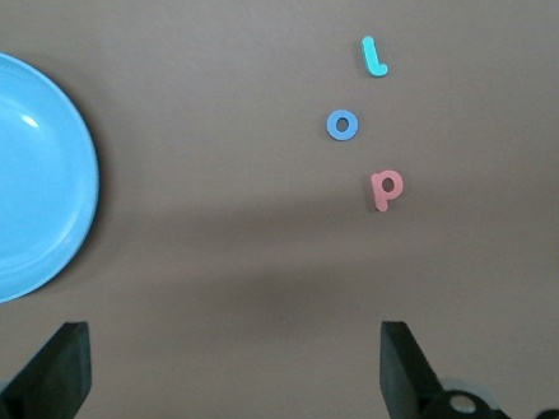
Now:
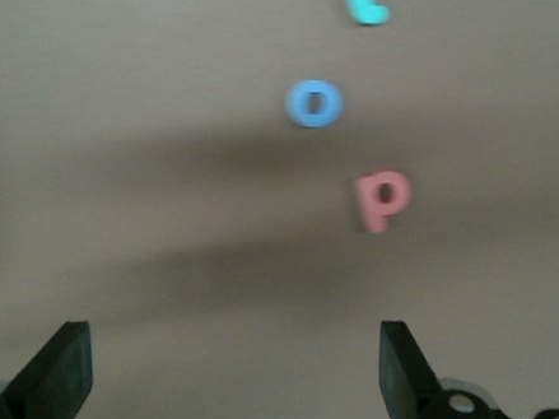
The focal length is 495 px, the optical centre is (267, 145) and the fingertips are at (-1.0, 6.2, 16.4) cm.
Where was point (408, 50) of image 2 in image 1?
[403, 92]
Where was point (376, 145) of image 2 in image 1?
[382, 153]
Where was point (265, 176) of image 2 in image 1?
[310, 170]
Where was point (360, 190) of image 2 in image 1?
[371, 182]
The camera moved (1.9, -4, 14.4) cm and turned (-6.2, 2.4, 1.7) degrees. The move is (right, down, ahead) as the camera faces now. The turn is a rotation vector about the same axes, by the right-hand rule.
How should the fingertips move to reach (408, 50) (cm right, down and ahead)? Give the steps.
Match in image 1: (403, 92)
Lens distortion: small
Corrected for the turn = (403, 92) rotated by (6.2, -2.4, -1.7) degrees = (381, 34)
Parallax in x = 381 - 408 = -27 px
Pixels from centre = 381 - 267 = 114 px
Depth = (focal length · move right - pixels from centre · move ahead) / parallax = (495 · 1.9 - 114 · 14.4) / (-27) = (940.5 - 1641.6) / (-27) = -701.1 / (-27) = 26.0 cm
Right of the camera = (x - centre x) · depth / focal length = (408 - 267) · 26.0 / 495 = 7.4 cm
Down from the camera = (y - centre y) · depth / focal length = (50 - 145) · 26.0 / 495 = -5.0 cm
From the fingertips = (right, down, depth) - fingertips = (7.4, -5.0, 26.0) - (-1.0, 6.2, 16.4) = (8.4, -11.2, 9.6) cm
Would closing now pinch that exact spot? no
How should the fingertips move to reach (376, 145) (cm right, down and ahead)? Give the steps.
Match in image 1: (382, 153)
Lens distortion: small
Corrected for the turn = (382, 153) rotated by (6.2, -2.4, -1.7) degrees = (360, 96)
Parallax in y = 96 - 145 = -49 px
Pixels from centre = 96 - 145 = -49 px
Depth = (focal length · move down - pixels from centre · move ahead) / parallax = (495 · (-4) - (-49) · 14.4) / (-49) = (-1980 - (-705.6)) / (-49) = -1274.4 / (-49) = 26.0 cm
Right of the camera = (x - centre x) · depth / focal length = (376 - 267) · 26.0 / 495 = 5.7 cm
Down from the camera = (y - centre y) · depth / focal length = (145 - 145) · 26.0 / 495 = 0.0 cm
From the fingertips = (right, down, depth) - fingertips = (5.7, 0.0, 26.0) - (-1.0, 6.2, 16.4) = (6.7, -6.2, 9.6) cm
Would closing now pinch that exact spot? no
